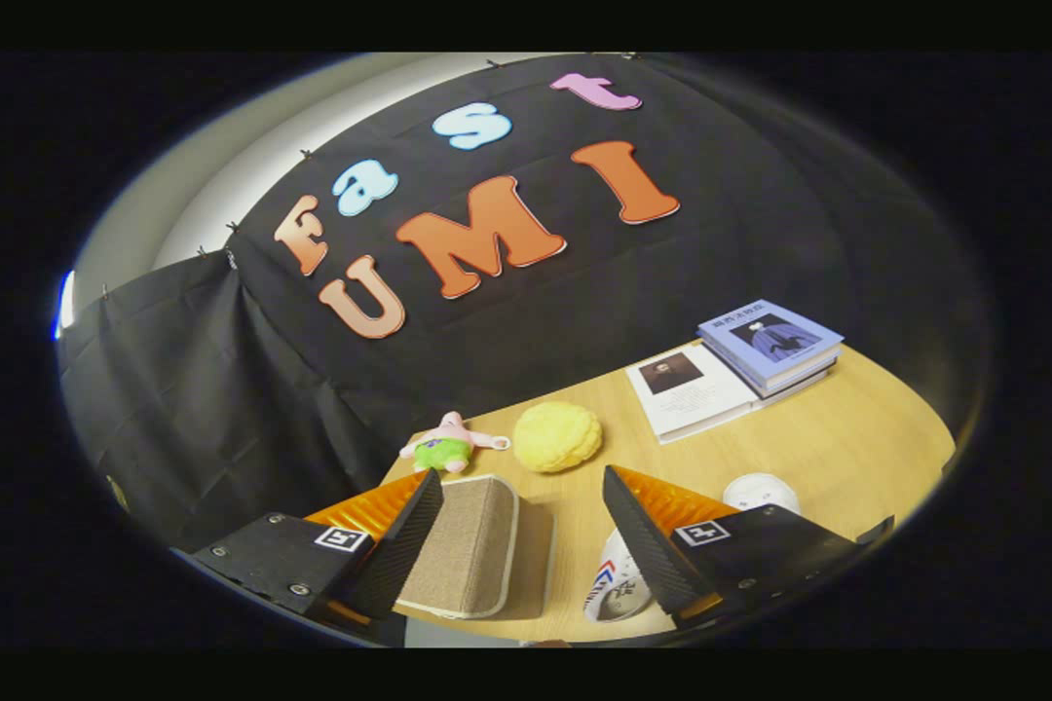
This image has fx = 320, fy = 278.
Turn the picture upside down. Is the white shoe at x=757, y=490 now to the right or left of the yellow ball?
Left
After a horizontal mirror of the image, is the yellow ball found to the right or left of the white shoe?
Right
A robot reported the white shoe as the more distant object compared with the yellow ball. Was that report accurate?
No
